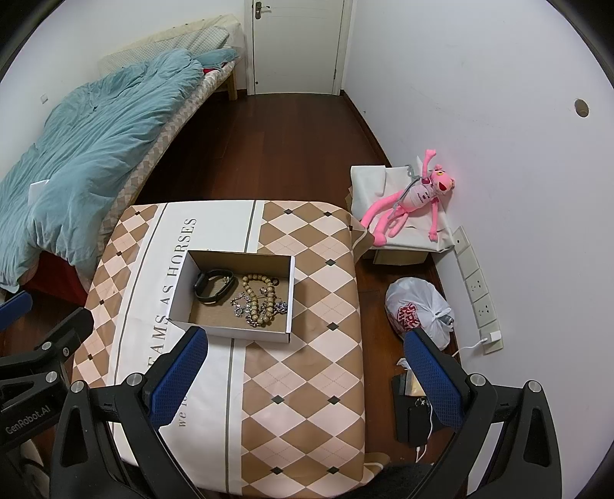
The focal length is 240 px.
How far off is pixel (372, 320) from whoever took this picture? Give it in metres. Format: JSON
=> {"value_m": 0.825}
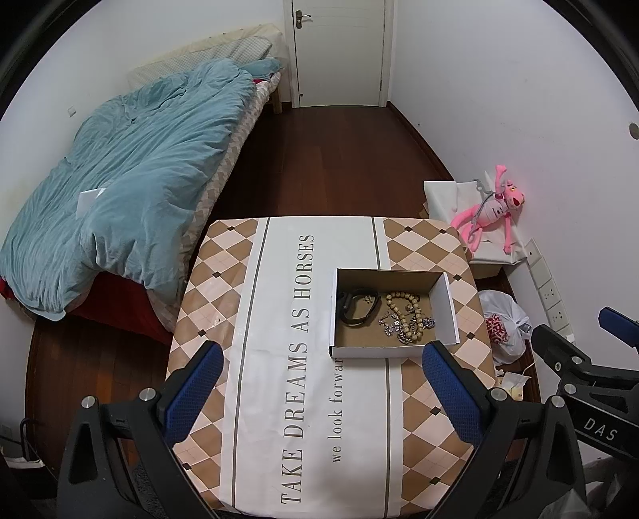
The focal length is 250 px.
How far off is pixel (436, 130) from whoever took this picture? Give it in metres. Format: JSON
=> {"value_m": 1.246}
